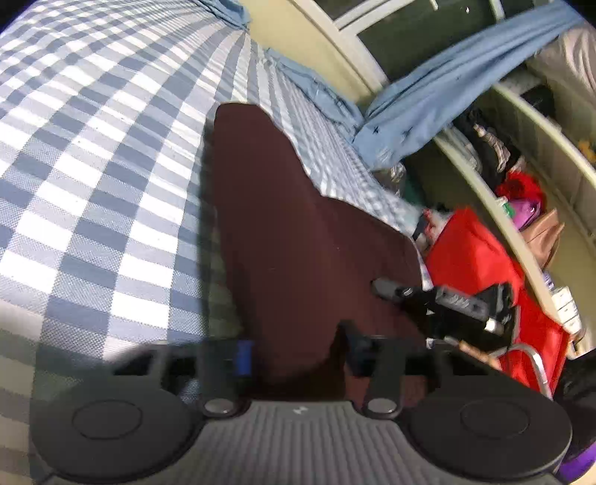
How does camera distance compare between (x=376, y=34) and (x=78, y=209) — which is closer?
(x=78, y=209)

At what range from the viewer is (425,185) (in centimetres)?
125.4

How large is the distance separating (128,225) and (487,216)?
1.193m

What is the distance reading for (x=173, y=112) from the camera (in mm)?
209

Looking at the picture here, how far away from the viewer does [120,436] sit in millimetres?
41

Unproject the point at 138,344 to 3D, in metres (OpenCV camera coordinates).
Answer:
(-0.074, 0.039, 0.106)

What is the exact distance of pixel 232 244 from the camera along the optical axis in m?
0.156

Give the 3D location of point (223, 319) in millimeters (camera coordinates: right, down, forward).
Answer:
(-45, 35, 152)

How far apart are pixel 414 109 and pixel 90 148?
118.5 centimetres

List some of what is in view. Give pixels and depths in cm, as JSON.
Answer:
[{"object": "blue-and-white checked sheet", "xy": [93, 167], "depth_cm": 12.2}]

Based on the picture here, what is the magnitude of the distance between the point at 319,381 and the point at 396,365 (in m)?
0.056

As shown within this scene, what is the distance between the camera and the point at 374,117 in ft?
3.303

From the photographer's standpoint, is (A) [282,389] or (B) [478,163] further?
(B) [478,163]

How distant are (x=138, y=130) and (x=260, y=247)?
13.4cm

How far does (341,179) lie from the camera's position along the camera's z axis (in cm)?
58.3

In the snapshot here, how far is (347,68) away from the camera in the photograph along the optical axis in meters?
1.011

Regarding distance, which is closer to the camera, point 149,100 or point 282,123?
point 149,100

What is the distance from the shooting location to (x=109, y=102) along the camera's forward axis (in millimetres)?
148
